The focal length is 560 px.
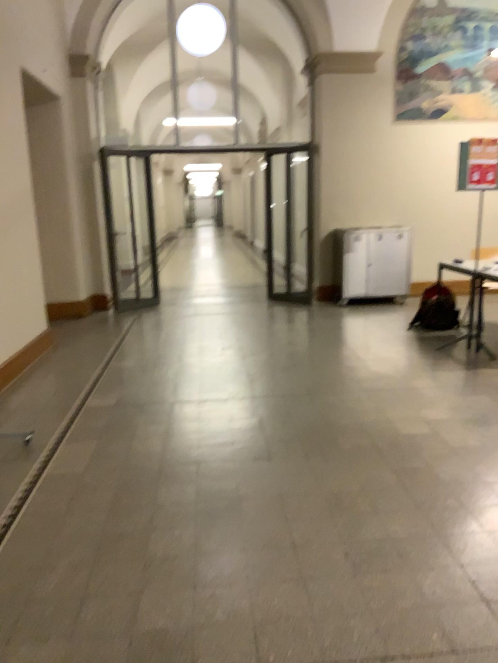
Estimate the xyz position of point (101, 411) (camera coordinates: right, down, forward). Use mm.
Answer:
(-1006, 601, 3809)

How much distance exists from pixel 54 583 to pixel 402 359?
3443 millimetres

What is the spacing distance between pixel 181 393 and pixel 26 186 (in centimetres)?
231

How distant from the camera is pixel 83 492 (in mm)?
2742

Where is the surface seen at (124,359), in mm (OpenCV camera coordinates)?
(-1107, 321, 4984)

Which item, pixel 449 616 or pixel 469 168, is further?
pixel 469 168

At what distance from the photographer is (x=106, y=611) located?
1926 millimetres

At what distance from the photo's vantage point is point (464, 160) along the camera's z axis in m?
4.71

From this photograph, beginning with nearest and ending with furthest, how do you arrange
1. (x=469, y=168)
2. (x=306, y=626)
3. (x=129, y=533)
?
(x=306, y=626)
(x=129, y=533)
(x=469, y=168)

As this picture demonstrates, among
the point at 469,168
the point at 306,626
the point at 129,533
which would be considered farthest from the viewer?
the point at 469,168

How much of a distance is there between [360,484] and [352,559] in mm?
608

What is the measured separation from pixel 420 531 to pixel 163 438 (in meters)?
1.62

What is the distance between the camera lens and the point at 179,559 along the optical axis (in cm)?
219

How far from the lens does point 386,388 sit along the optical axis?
13.4 feet

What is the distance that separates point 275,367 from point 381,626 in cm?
294

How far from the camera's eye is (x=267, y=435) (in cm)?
335

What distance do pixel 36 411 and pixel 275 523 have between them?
2146 millimetres

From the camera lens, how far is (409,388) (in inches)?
160

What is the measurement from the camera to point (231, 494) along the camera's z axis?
106 inches

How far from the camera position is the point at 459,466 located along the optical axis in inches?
114

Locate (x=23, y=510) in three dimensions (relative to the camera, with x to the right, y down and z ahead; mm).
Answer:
(-1048, 869, 2594)
